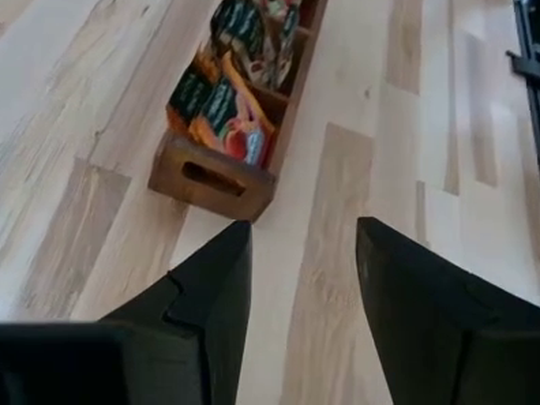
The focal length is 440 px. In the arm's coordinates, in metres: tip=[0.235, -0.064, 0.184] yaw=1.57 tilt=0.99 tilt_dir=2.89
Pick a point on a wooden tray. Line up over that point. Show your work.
Wooden tray: at (197, 175)
Where the gripper would land: (169, 367)
Offset right in the picture ≈ -0.002 m
Offset up in the picture ≈ 0.110 m
Picture right, in the arm's axes = (cos(yaw), sin(yaw)) = (cos(1.57), sin(1.57)) = (0.001, 1.000)
Picture up, in the arm's axes = (-sin(yaw), cos(yaw)) = (-1.000, 0.001)
Move = offset right × picture right + offset up × picture up = -0.002 × (0.001, 1.000) + 0.110 × (-1.000, 0.001) = (-0.110, -0.002) m
Target = tip + move = (0.235, -0.064) + (-0.110, -0.002) = (0.125, -0.066) m
Distance to move = √((-0.110)² + (-0.002)²) = 0.110 m
Lined up before the move (within 0.02 m)? 0.110 ≥ 0.02, so no
